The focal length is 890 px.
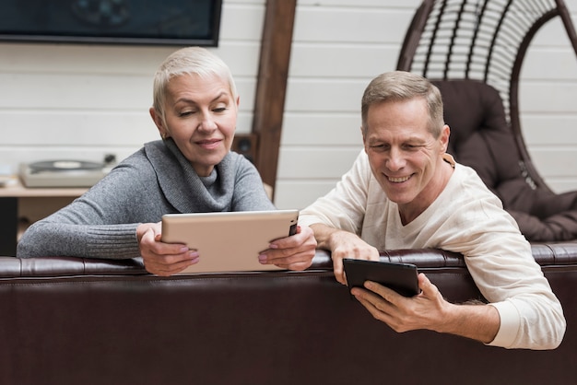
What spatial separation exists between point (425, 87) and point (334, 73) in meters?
2.22

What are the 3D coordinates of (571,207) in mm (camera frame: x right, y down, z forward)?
(1185, 64, 3711)

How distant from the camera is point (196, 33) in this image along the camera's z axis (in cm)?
409

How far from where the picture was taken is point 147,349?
1.91 meters

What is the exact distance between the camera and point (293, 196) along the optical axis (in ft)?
14.8

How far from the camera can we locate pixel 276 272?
76.5 inches

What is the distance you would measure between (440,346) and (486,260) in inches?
9.5

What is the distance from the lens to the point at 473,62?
412 cm

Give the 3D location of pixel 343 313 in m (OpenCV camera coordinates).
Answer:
(0.12, 0.27, 2.01)

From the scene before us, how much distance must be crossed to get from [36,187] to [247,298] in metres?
2.16

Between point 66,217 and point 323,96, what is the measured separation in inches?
97.8

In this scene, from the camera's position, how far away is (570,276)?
6.88 feet

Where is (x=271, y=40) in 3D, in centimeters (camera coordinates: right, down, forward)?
(-8, -70, 410)

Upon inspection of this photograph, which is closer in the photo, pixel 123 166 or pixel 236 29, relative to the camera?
pixel 123 166

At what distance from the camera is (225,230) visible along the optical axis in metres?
1.81

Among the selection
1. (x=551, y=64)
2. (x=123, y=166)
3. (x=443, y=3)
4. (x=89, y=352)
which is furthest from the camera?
(x=551, y=64)

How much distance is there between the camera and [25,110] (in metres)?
4.00

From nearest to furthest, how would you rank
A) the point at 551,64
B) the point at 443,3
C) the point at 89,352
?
1. the point at 89,352
2. the point at 443,3
3. the point at 551,64

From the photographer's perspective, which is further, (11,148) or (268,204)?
(11,148)

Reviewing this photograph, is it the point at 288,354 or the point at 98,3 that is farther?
the point at 98,3

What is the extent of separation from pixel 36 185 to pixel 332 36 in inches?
60.7

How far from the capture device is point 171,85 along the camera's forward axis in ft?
7.30

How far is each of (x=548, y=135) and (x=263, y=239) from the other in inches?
129
